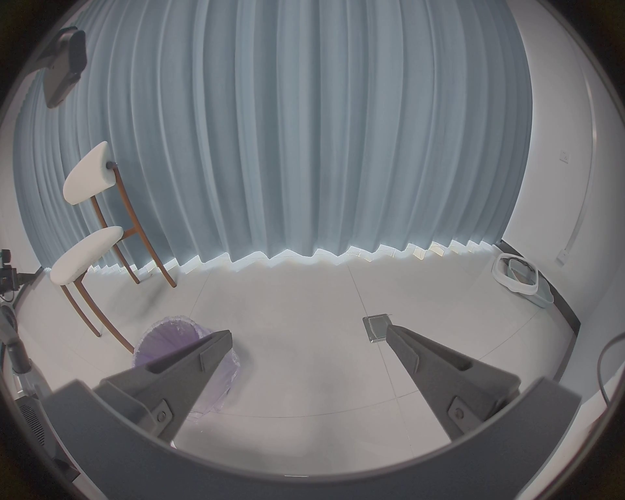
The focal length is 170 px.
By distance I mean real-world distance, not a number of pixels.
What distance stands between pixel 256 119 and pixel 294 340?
0.875 m

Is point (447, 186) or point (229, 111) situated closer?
point (229, 111)

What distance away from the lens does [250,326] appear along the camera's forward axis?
2.065ft

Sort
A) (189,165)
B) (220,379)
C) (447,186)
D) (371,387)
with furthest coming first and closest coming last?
(447,186), (189,165), (371,387), (220,379)

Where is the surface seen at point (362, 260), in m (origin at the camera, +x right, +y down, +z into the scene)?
(0.298, 0.062, 0.971)

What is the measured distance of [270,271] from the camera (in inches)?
35.64

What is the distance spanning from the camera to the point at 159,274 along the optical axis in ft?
2.801

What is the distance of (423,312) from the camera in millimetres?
654

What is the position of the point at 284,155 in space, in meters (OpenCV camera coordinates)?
(-0.128, -0.433, 0.707)

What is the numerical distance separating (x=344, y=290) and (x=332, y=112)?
80.3 centimetres

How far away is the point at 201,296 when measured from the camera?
743mm

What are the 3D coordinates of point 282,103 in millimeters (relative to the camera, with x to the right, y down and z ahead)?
(-127, -626, 570)

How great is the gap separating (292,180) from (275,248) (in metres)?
0.387

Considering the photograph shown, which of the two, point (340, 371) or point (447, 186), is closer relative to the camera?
point (340, 371)

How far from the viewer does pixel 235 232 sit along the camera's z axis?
852 mm

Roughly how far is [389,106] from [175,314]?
136.6 centimetres

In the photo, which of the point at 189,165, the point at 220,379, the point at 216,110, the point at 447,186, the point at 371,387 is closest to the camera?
the point at 220,379

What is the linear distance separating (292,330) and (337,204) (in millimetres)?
612

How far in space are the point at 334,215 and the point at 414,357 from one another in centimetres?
82.7

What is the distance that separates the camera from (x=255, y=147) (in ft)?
2.035

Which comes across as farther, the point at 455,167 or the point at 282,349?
the point at 455,167

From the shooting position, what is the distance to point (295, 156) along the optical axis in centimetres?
68.2

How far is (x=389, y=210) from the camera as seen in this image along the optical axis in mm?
861
